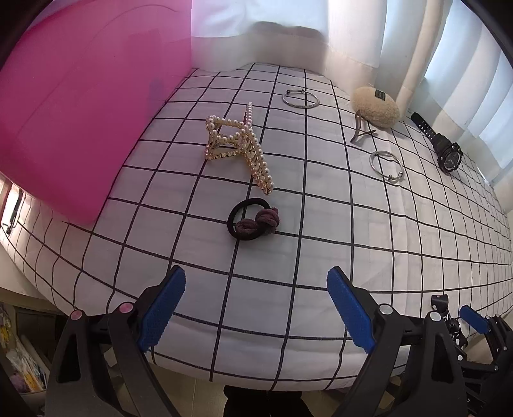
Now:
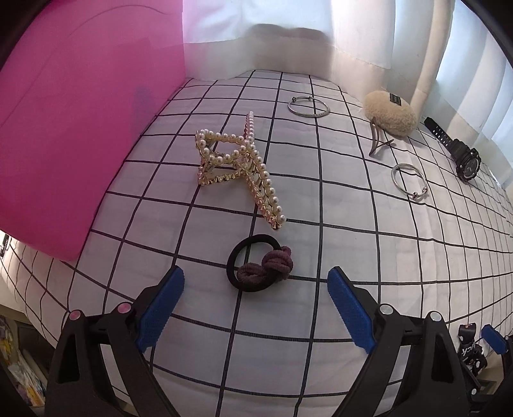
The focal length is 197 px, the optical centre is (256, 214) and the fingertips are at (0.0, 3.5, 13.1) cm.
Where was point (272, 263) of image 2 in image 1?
[263, 217]
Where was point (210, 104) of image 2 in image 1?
[214, 94]
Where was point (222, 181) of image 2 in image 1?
[225, 157]
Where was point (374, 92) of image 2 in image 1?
[362, 87]
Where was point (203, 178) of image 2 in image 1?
[209, 154]
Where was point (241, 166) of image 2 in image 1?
[240, 146]
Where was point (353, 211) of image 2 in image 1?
[332, 185]
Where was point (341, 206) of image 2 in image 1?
[321, 180]
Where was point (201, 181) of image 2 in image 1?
[208, 156]
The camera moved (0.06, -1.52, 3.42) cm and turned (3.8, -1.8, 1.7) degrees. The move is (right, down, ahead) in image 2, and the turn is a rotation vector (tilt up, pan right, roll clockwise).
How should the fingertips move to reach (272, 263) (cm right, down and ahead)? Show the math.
In image 1: (263, 217)
Lens distortion: small
Corrected for the turn = (263, 217) rotated by (-3.8, 1.8, -1.7) degrees = (270, 230)
Disparity in y = 230 - 263 = -33 px
Pixels from centre = 230 - 214 = 16 px
Depth = (focal length × move down - pixels from centre × move ahead) / disparity = (197 × (-1.52) - 16 × 3.42) / (-33) = (-299.44 - 54.72) / (-33) = -354.16 / (-33) = 10.7 cm
Right of the camera = (x - centre x) × depth / focal length = (272 - 256) × 10.7 / 197 = 0.9 cm
Down from the camera = (y - centre y) × depth / focal length = (263 - 214) × 10.7 / 197 = 2.7 cm
Offset = (right, down, depth) - fingertips = (0.9, 2.7, 10.7) - (0.0, 3.5, 13.1) = (0.9, -0.8, -2.4) cm
Between the fingers? maybe
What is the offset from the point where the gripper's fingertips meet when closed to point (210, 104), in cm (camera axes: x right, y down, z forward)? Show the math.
In image 1: (214, 94)
Lens distortion: too large to triangulate
Depth by eye ≈ 20.6 cm
Right of the camera ≈ -5.5 cm
Down from the camera ≈ -13.2 cm
Offset = (right, down, depth) - fingertips = (-5.5, -13.2, 20.6) - (0.0, 3.5, 13.1) = (-5.5, -16.7, 7.5) cm
Between the fingers? no
